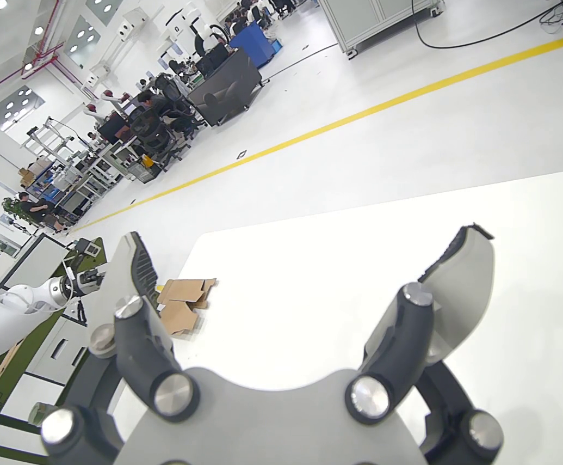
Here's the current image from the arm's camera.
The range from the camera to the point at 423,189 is 123.3 centimeters.
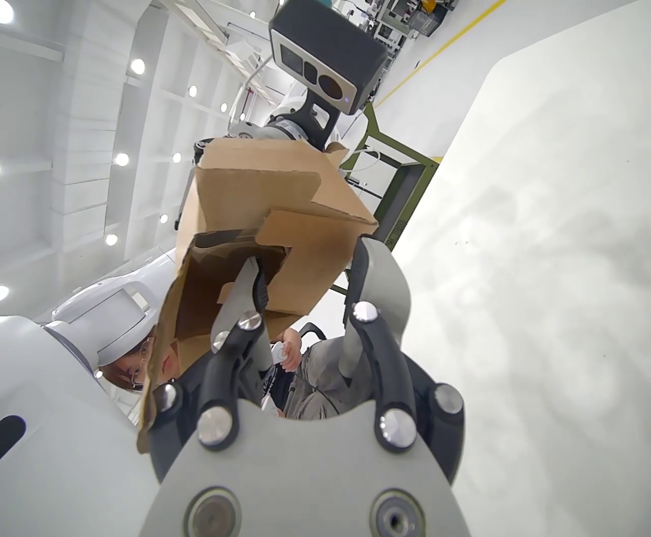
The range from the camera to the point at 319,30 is 13.1 centimeters.
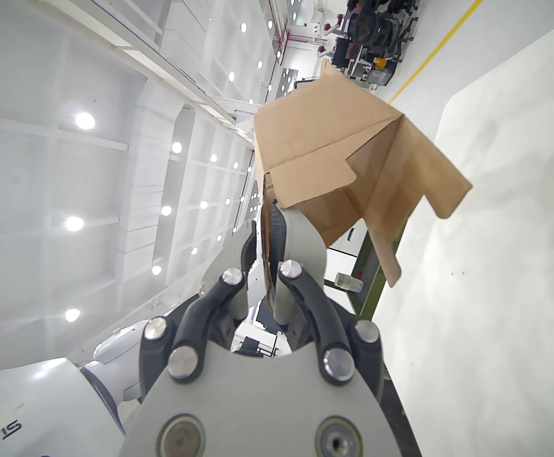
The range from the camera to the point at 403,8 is 297.6 centimeters.
